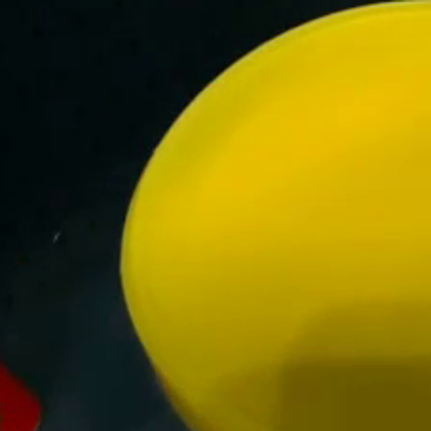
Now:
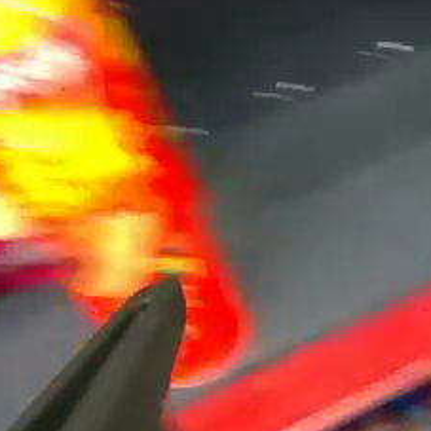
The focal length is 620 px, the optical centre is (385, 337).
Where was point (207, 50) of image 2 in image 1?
[22, 206]
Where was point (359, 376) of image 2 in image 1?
out of view
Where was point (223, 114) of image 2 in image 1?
[49, 273]
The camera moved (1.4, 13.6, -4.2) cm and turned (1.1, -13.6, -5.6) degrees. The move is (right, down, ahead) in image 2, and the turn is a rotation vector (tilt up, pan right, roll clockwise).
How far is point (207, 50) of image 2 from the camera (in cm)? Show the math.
In image 1: (22, 206)
Lens distortion: small
With the camera's turn undone = (22, 206) rotated by (-1.1, 13.6, 5.6) degrees = (211, 206)
Shift in y = 206 - 50 = 156 px
Pixels from centre = 206 - 337 = -131 px
Depth = (focal length * move down - pixels from centre * move ahead) / shift = (620 * 13.6 - (-131) * (-4.2)) / 156 = (8432 - 550.2) / 156 = 7881.8 / 156 = 50.5 cm
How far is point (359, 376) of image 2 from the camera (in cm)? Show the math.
In image 1: out of view, so can't triangulate
Depth: about 31.6 cm
